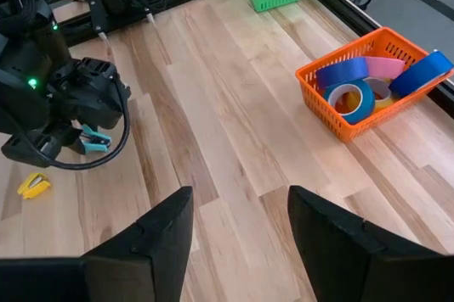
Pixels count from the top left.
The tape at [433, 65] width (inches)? 1.0 in
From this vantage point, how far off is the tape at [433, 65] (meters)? 0.301 m
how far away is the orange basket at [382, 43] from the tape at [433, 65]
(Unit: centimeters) 10.4 cm
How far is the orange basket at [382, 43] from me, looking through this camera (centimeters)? 38.8 cm
